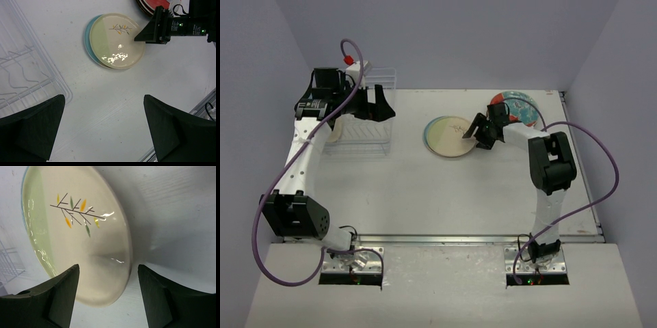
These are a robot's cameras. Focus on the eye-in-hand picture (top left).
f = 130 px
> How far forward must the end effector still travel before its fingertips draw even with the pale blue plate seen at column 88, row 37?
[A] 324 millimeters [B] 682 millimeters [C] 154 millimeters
[A]
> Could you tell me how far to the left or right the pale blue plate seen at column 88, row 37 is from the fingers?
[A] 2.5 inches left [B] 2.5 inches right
[A]
